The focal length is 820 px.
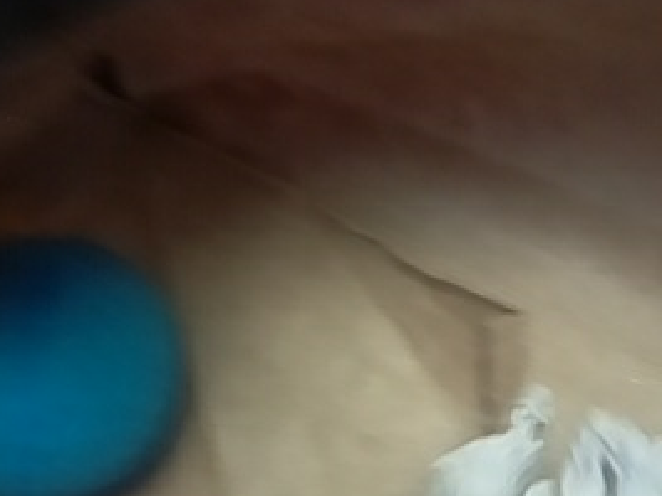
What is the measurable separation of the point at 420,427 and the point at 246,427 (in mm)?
29

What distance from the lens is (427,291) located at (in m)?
0.141

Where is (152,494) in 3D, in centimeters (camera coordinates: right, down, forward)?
(-3.0, 4.0, 13.7)

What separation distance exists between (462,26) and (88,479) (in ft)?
0.305

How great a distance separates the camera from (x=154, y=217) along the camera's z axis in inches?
5.98

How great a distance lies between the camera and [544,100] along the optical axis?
135 millimetres

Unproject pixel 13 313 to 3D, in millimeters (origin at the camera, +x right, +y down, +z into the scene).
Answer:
(-49, 10, 134)

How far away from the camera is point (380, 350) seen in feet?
0.457

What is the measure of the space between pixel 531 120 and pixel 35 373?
0.291 ft

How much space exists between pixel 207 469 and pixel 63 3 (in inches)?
3.50

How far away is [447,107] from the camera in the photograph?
0.467ft

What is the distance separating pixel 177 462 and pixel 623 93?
3.72 inches

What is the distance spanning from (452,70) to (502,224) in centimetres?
2.7

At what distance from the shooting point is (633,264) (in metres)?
0.136

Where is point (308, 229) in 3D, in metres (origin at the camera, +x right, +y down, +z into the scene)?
(-0.004, -0.003, 0.147)

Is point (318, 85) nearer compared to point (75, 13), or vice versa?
point (75, 13)

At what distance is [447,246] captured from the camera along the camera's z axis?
0.141 m

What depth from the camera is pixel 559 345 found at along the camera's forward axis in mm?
135

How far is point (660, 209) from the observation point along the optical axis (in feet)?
0.440

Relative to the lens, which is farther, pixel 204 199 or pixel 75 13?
pixel 204 199
